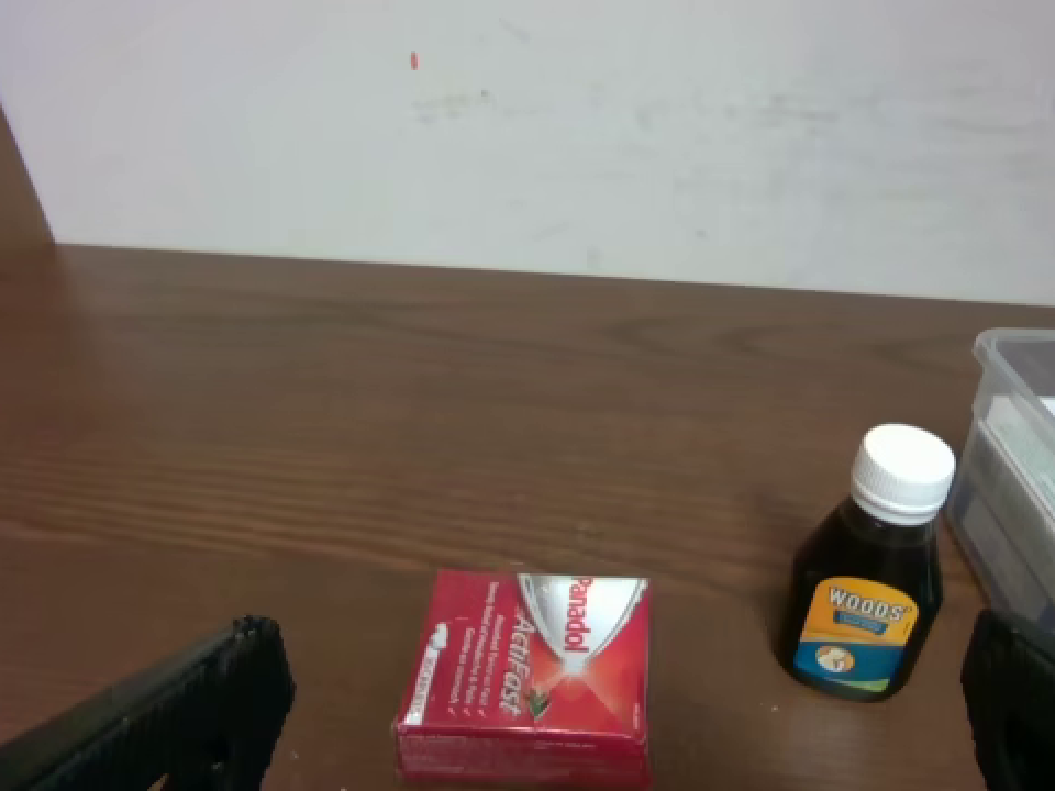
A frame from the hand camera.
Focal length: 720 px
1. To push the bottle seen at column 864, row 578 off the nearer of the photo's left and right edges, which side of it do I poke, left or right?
Left.
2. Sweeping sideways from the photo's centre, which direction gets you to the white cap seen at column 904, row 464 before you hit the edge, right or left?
Right.
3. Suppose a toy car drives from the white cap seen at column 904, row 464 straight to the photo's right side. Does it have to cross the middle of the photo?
No.
